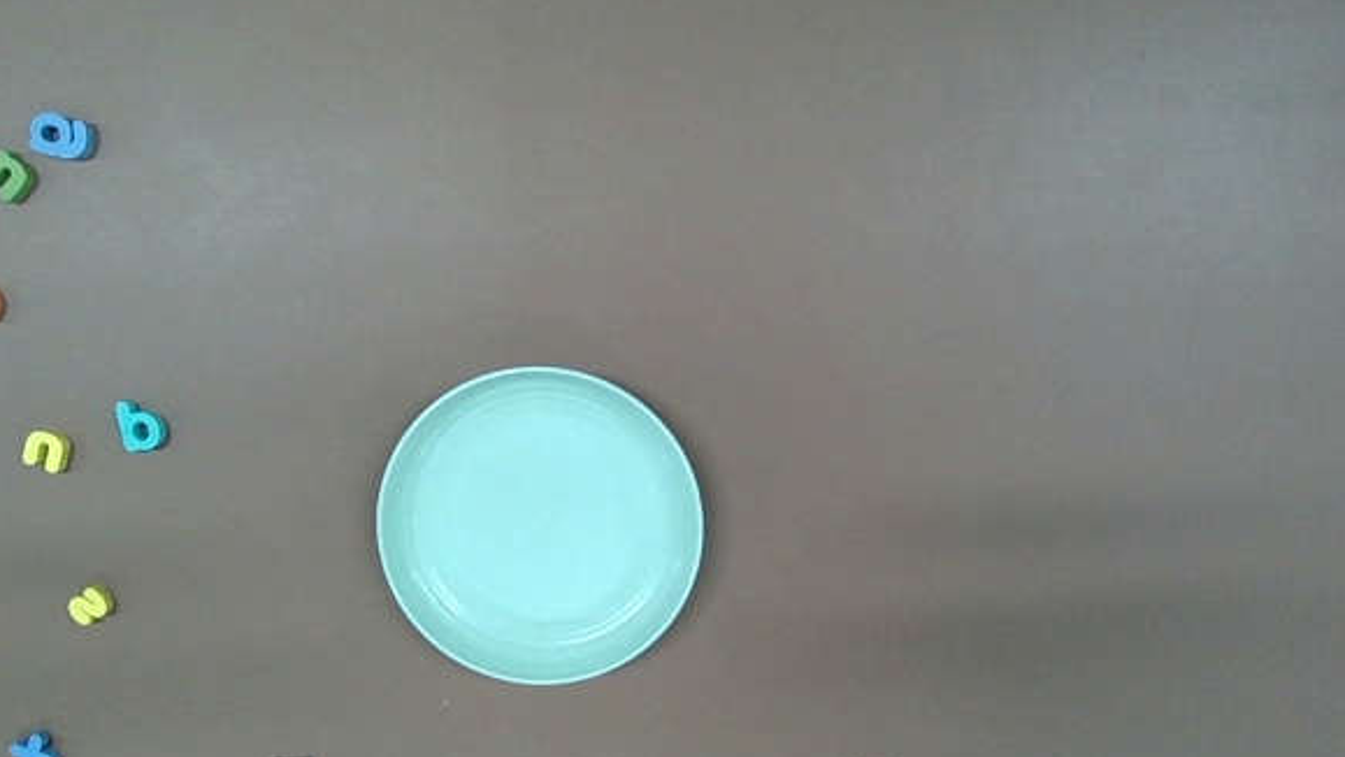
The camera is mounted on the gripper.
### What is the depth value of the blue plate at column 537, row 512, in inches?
22.3 inches

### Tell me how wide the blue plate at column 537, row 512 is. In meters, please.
0.199 meters

